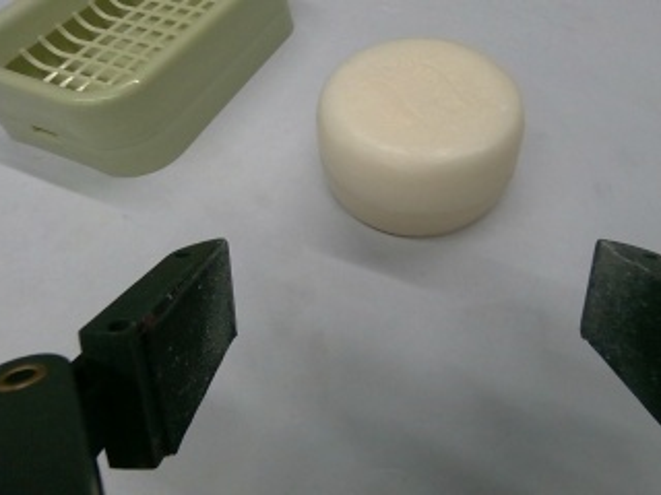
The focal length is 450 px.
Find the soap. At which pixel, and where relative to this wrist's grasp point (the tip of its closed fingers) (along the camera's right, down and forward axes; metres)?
(420, 133), offset (0.006, -0.039, 0.014)

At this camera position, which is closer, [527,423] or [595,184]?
[527,423]

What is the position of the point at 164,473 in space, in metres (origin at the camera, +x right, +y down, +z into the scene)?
(-0.042, 0.058, 0.118)

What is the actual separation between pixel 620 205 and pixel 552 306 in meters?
0.050

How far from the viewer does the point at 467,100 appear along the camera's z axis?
0.130m

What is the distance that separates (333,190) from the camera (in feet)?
0.495

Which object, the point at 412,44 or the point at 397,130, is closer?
the point at 397,130

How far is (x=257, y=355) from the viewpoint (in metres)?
0.133

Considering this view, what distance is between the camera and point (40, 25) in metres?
0.193

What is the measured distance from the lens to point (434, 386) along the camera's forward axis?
123 millimetres

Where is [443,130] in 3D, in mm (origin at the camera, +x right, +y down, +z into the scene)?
(32, -33, 124)

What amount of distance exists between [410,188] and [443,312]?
0.039 metres

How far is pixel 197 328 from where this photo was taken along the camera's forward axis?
8.3 centimetres

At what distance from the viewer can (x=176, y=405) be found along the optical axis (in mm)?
74

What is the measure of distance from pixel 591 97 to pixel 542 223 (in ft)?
0.240

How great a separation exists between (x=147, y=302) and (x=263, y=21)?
0.546ft

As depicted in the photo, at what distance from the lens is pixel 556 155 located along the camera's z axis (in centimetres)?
16.4

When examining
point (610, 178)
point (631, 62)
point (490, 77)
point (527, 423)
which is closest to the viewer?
point (527, 423)
